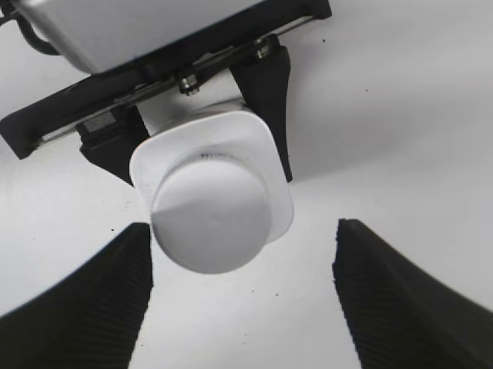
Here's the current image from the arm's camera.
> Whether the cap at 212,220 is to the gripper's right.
no
